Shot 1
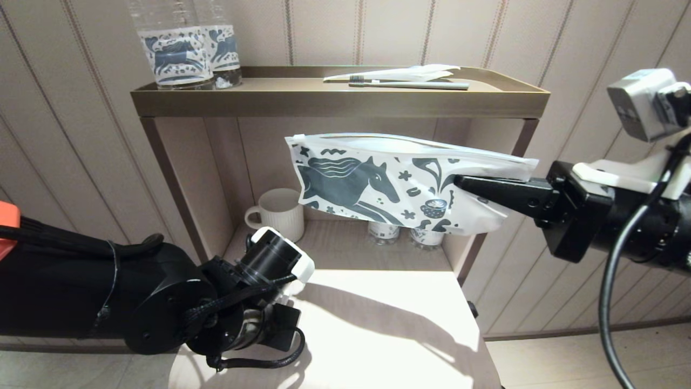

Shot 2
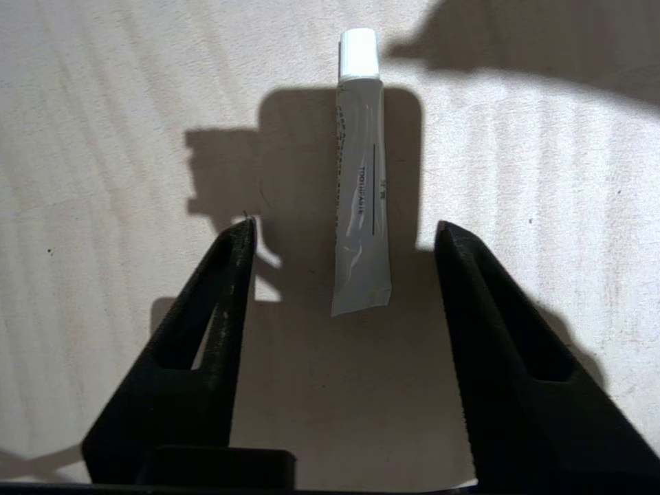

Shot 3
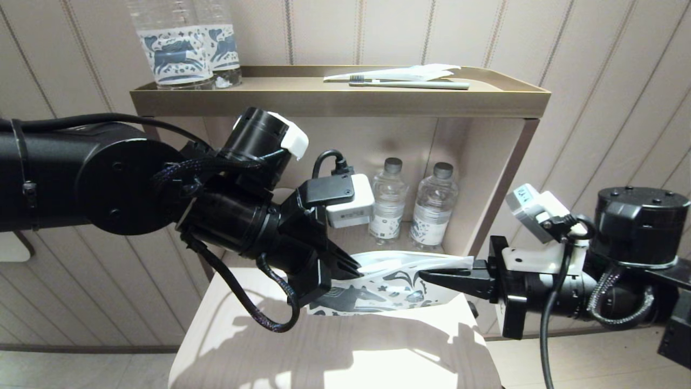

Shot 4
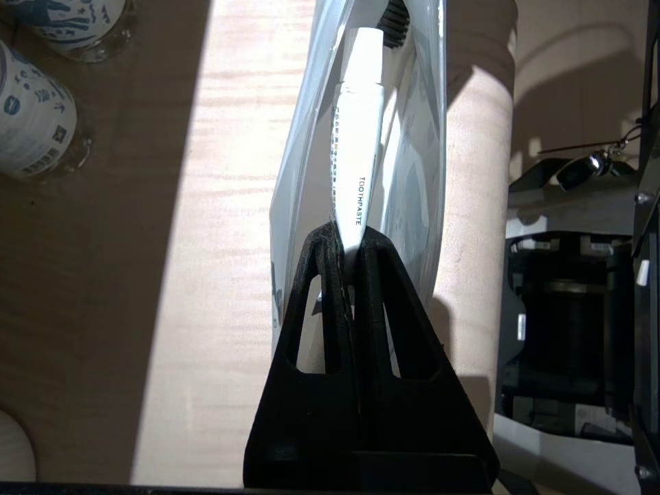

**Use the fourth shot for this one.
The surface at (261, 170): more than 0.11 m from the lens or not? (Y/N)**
Y

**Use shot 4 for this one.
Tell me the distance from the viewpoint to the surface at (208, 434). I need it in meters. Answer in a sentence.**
The distance between the lens and the surface at (208, 434) is 0.260 m.

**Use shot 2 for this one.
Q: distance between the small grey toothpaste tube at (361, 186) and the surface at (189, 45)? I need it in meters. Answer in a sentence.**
The 3D distance between the small grey toothpaste tube at (361, 186) and the surface at (189, 45) comes to 0.061 m.

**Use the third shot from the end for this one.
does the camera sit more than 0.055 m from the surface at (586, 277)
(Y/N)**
Y

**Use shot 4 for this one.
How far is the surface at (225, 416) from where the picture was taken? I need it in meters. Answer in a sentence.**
Looking through the camera, the surface at (225, 416) is about 0.260 m away.

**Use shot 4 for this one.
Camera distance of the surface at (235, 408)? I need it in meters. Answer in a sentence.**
In camera coordinates, the surface at (235, 408) has a depth of 0.261 m.

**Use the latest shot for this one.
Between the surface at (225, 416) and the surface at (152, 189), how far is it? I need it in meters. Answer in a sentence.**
The vector from the surface at (152, 189) to the surface at (225, 416) has a length of 0.153 m.

